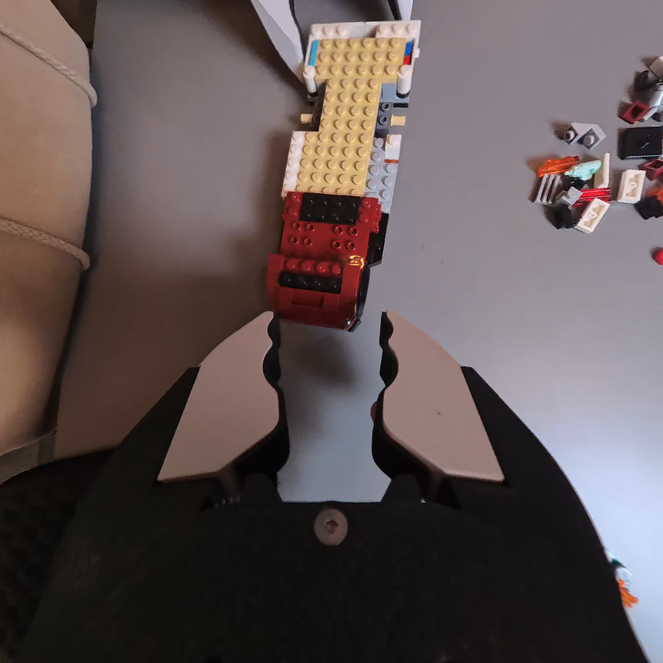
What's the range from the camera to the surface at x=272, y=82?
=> ~19.2 centimeters
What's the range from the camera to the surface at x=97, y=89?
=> ~21.8 centimeters
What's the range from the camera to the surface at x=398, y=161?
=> ~17.4 centimeters
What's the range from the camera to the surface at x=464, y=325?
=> ~16.2 centimeters
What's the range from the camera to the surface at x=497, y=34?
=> ~16.7 centimeters
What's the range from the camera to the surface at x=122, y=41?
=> ~21.6 centimeters
